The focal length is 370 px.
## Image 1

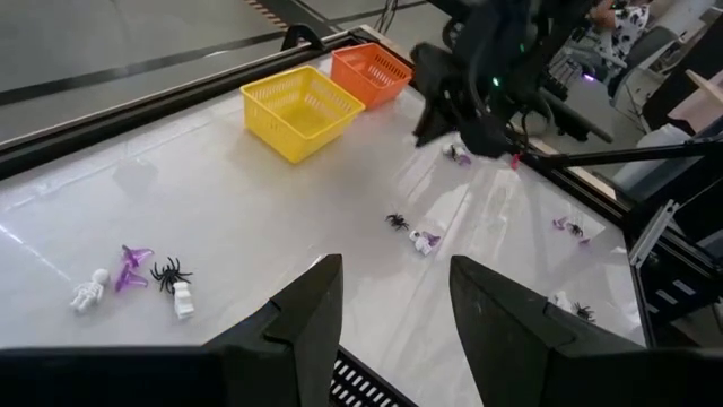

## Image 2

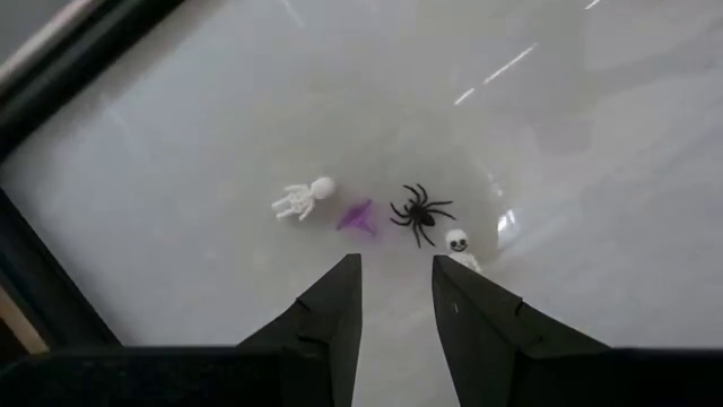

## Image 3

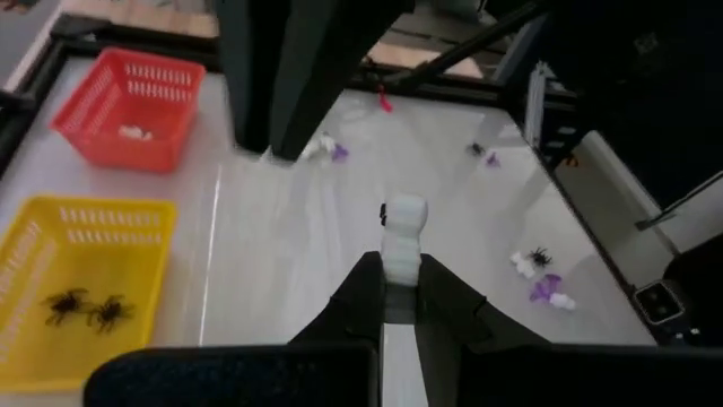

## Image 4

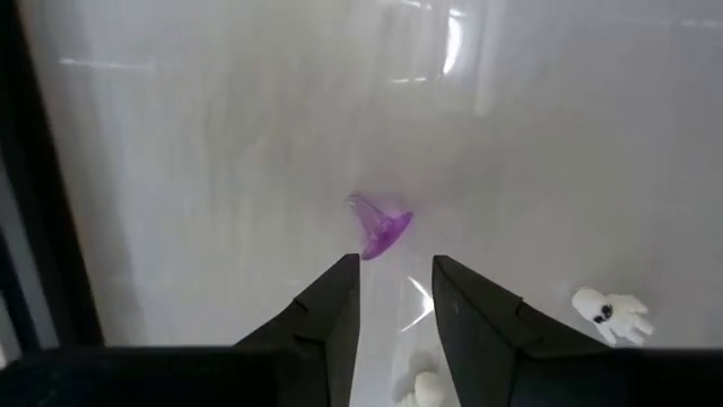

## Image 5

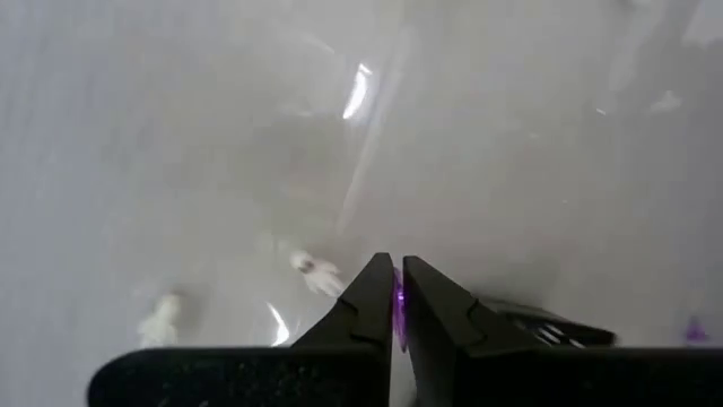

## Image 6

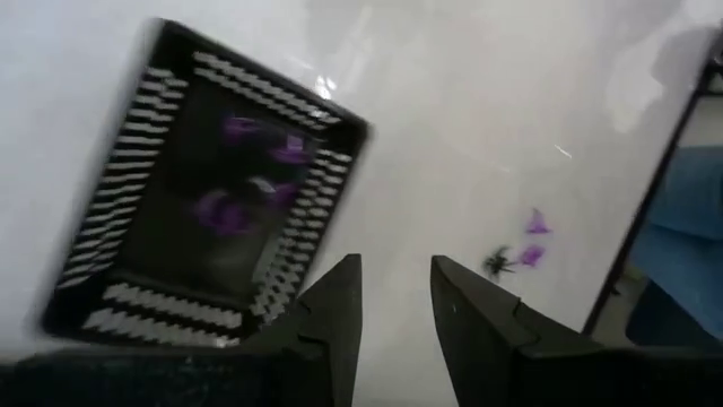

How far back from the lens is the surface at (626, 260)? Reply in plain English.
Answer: It's roughly 37 centimeters from the lens.
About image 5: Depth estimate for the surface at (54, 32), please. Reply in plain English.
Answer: The surface at (54, 32) sits about 16 centimeters away.
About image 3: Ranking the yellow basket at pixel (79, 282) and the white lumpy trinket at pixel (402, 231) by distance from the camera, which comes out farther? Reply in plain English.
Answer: That would be the yellow basket.
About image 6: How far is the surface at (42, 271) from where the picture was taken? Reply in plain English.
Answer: The surface at (42, 271) sits about 21 centimeters away.
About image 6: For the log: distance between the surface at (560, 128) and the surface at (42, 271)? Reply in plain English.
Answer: I'd say 38 centimeters.
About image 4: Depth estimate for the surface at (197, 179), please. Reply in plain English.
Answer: It's about 13 centimeters away.
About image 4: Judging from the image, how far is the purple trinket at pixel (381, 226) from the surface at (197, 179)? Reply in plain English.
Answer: Around 7 centimeters.
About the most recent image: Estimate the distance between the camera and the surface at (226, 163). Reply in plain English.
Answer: 23 centimeters from the camera.
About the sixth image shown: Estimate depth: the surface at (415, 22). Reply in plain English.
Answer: Roughly 25 centimeters from the viewpoint.
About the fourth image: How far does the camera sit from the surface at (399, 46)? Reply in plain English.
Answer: 12 centimeters, roughly.
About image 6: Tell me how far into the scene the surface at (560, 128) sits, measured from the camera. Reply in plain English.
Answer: It's about 31 centimeters away.
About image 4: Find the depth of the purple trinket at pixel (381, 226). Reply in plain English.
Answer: Maybe 14 centimeters.
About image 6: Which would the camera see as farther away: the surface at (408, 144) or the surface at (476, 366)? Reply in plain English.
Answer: The surface at (408, 144) is the more distant one.
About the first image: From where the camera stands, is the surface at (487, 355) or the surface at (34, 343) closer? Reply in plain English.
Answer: It's the surface at (487, 355).
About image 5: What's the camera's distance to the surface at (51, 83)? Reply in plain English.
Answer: Looks like 16 centimeters.
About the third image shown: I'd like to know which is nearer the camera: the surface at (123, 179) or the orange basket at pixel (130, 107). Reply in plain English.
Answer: The nearer one is the surface at (123, 179).
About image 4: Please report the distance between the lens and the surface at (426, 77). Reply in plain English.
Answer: The surface at (426, 77) sits about 12 centimeters away.
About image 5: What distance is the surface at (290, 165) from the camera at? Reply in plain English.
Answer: 20 centimeters, roughly.
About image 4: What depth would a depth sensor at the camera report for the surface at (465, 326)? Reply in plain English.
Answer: Approximately 8 centimeters.
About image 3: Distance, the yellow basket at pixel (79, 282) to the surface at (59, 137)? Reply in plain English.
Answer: The distance is about 20 centimeters.
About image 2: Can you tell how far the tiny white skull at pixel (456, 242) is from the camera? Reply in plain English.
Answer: The camera is 19 centimeters from the tiny white skull at pixel (456, 242).
